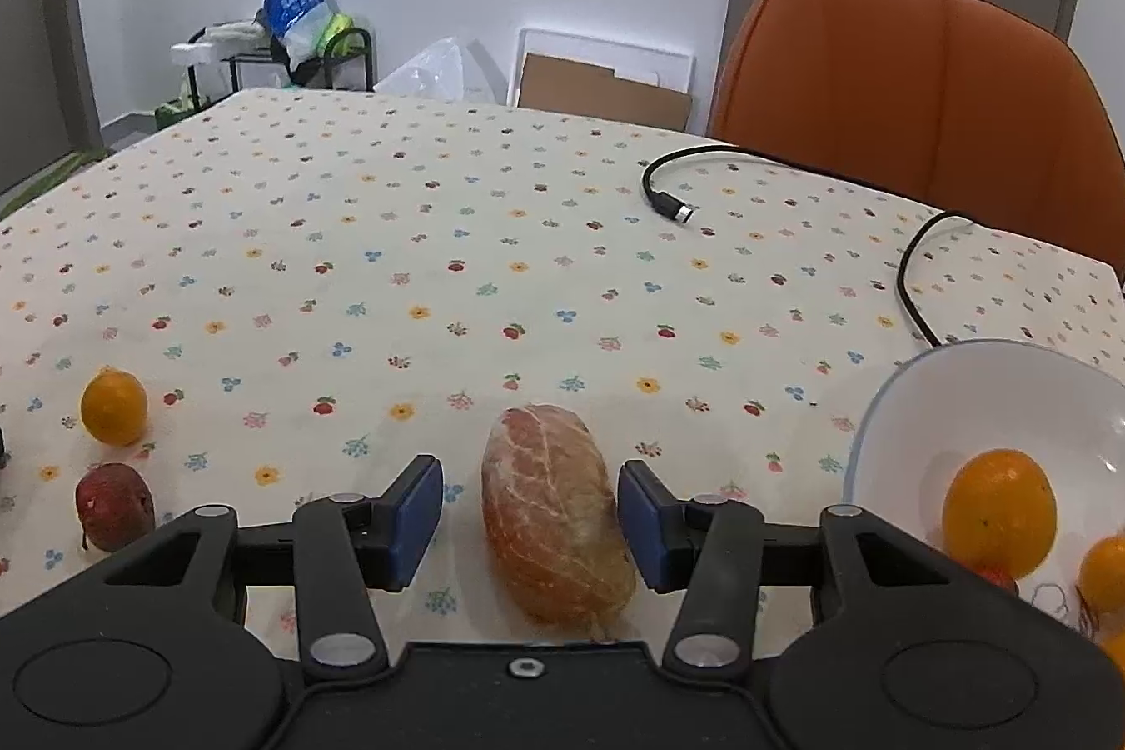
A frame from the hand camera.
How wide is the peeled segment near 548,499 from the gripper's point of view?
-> 2.9cm.
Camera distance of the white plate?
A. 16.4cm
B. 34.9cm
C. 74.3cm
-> A
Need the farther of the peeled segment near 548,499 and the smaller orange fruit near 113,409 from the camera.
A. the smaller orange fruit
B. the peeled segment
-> A
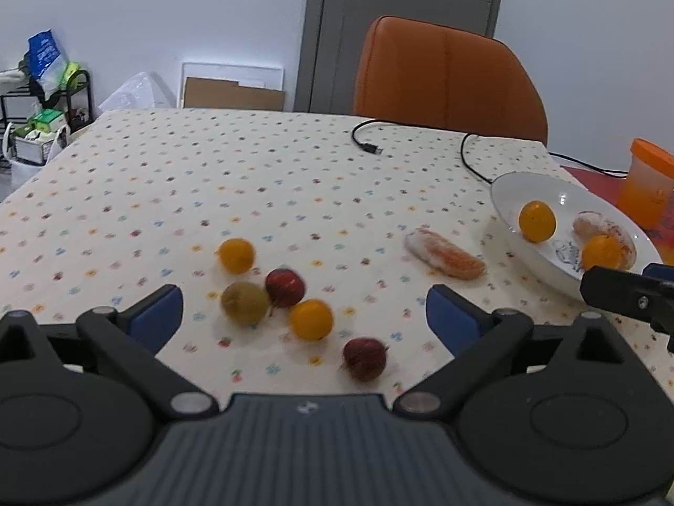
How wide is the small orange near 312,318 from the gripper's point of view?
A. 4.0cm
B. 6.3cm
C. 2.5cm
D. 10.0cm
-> C
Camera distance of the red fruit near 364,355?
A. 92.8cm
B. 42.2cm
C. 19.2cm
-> C
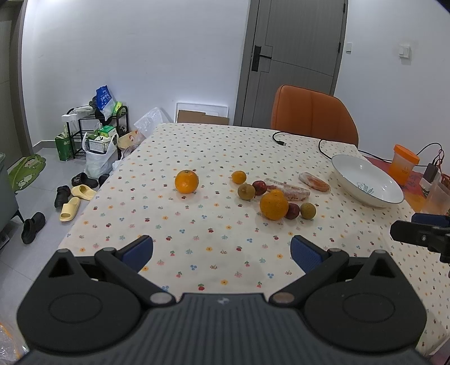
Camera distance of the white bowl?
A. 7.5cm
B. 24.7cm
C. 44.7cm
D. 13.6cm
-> C
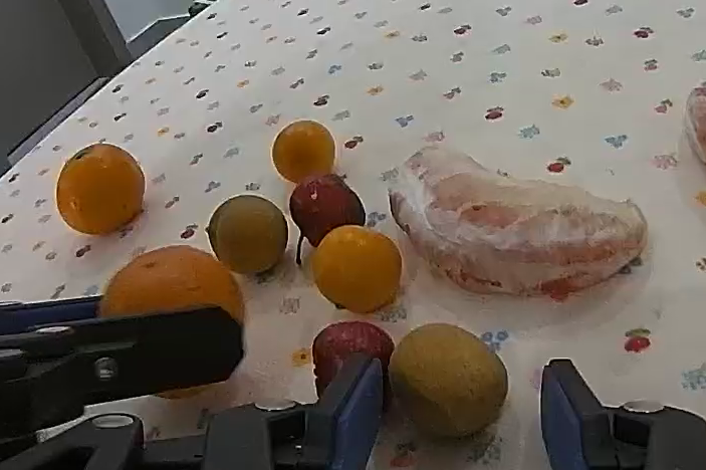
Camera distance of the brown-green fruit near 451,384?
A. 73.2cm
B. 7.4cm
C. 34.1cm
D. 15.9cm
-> D
